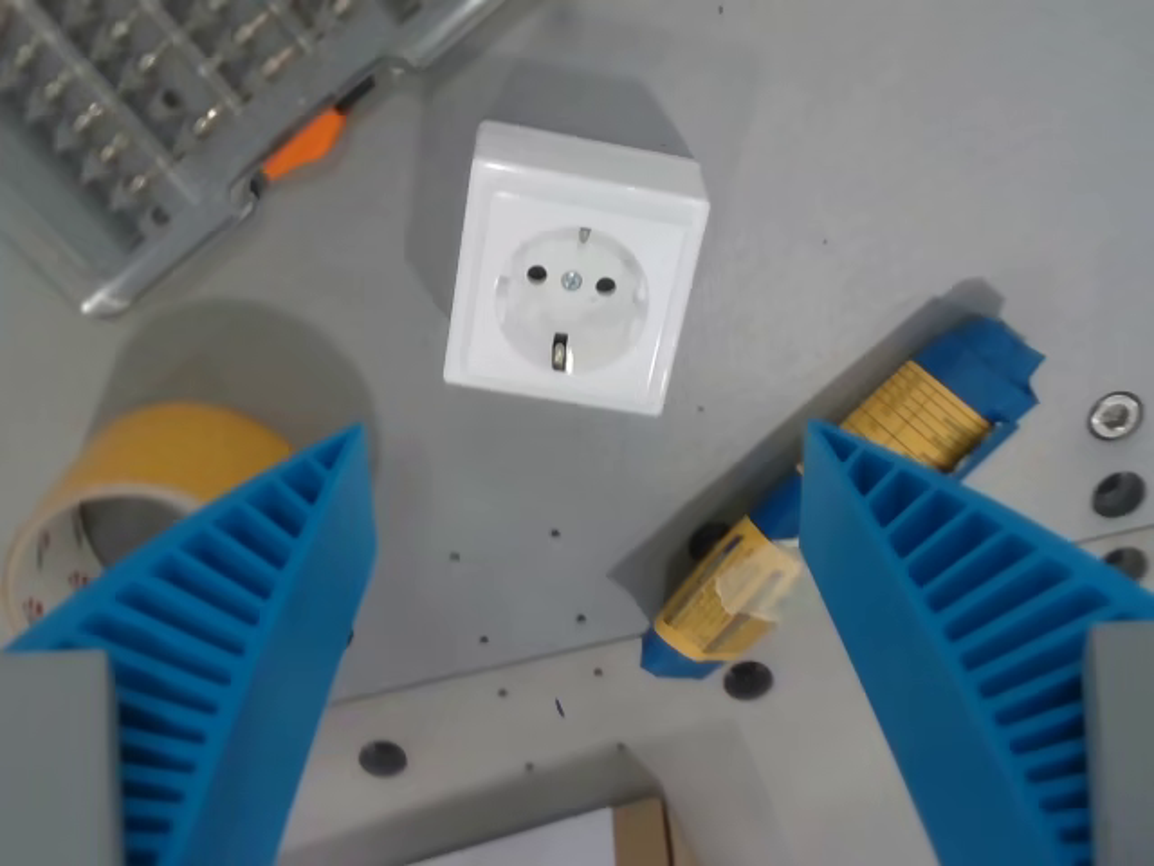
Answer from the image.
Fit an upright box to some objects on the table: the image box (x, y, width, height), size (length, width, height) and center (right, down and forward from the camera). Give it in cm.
1. white power socket: [444, 123, 265, 292], [6.2, 6.0, 5.0], [-0.2, -4.8, 30.3] cm

